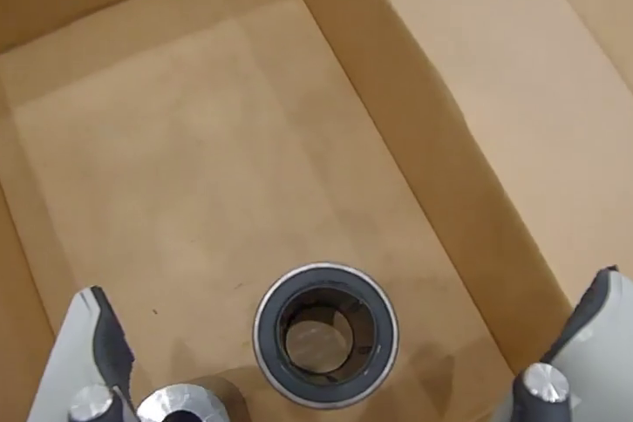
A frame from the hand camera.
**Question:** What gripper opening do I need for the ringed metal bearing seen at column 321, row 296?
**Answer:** 5.1 centimetres

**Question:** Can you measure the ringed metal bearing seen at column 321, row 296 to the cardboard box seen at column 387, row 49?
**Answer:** 12.3 centimetres

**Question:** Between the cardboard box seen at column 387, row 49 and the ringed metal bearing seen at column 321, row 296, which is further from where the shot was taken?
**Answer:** The cardboard box

